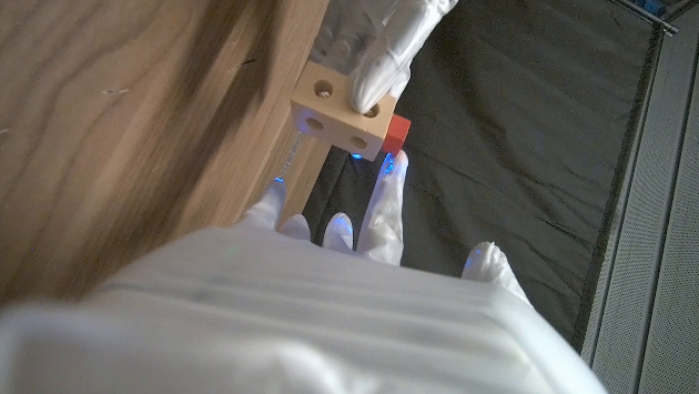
What depth does the camera see point x=181, y=31 at in mm? Digits only.
=> 155
Is the block at x=340, y=118 in front of point x=518, y=120, as seen from the camera?
=> yes
From point x=484, y=140, how far is the block at x=340, y=118 in mm? Digits only.
=> 694
